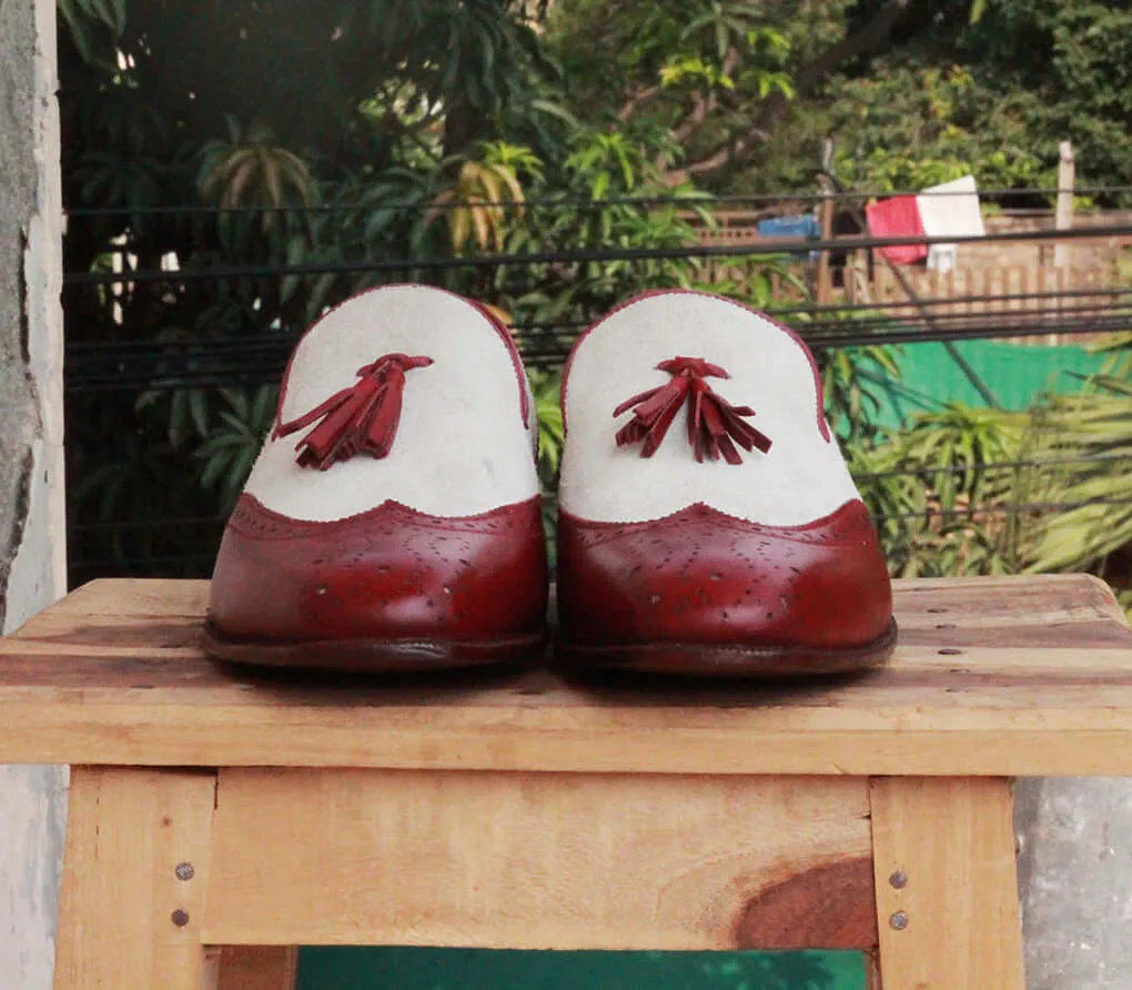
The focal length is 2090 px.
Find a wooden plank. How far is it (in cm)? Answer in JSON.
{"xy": [541, 860], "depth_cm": 65.1}
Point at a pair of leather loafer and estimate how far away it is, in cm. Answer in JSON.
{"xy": [636, 501], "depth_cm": 66.2}
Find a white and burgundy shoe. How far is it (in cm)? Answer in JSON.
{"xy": [710, 503], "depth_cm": 65.0}
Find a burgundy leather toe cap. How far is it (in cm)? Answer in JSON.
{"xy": [381, 576], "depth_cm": 62.6}
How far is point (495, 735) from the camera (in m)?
0.641
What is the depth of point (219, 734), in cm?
64.9
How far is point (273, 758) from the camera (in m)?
0.647
